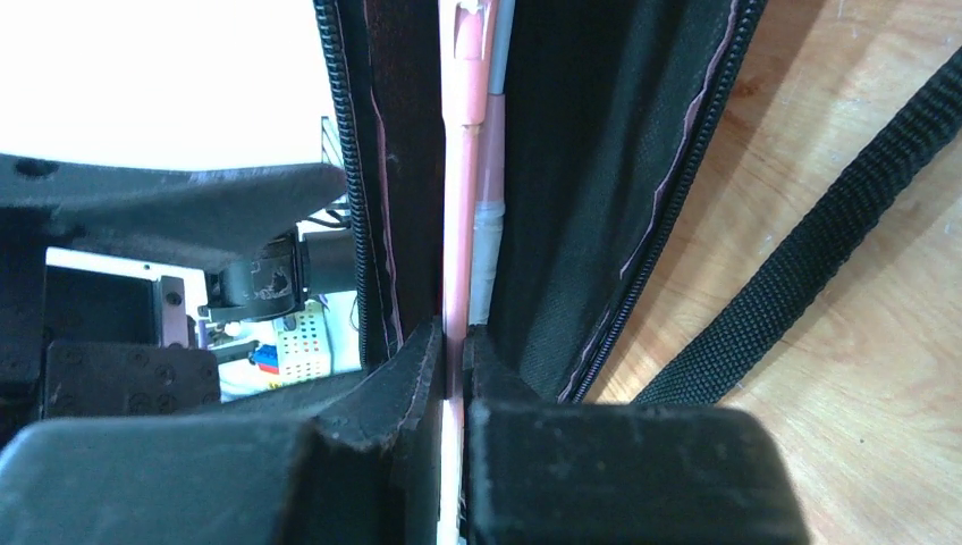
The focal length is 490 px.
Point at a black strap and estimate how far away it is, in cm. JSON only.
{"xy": [702, 374], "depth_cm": 13.9}
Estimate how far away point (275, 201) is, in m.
0.150
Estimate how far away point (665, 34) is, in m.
0.126
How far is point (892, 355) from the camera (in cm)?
10.0
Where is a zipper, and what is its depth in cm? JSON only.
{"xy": [706, 125], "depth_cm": 12.3}
